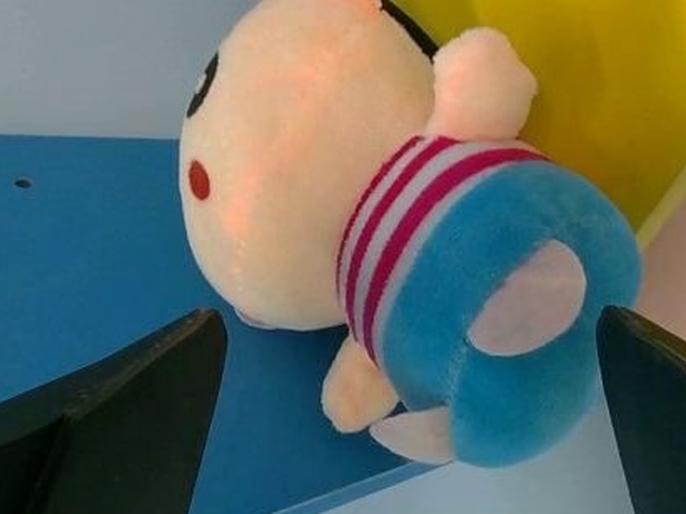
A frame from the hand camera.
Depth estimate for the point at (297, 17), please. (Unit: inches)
roughly 7.4 in
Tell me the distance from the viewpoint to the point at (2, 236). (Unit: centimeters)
roughly 24.4 cm
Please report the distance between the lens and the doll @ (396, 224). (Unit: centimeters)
roughly 15.8 cm
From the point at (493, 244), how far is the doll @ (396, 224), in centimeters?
roughly 2.7 cm
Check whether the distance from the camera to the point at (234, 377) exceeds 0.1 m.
yes
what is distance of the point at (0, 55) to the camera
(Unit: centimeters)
roughly 34.4 cm
